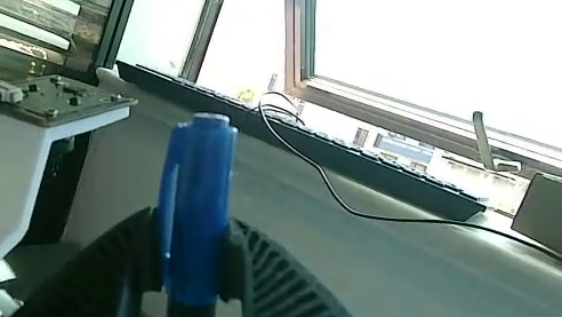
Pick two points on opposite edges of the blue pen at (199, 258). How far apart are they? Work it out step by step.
True size ≈ 1.4 cm
Opposite edges: (163, 255), (222, 261)
Size in pixels = √((222 − 163)² + (261 − 255)²) = 59 px
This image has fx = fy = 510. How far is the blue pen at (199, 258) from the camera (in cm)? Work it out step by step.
Depth = focal length × true size ÷ size in pixels = 510 × 1.4 ÷ 59 = 12.1 cm
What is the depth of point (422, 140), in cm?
80.3
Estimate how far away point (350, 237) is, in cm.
45.5
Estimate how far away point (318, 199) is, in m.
0.45
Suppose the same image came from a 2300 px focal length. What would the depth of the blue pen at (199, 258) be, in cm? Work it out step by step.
Depth = focal length × true size ÷ size in pixels = 2300 × 1.4 ÷ 59 = 54.6 cm
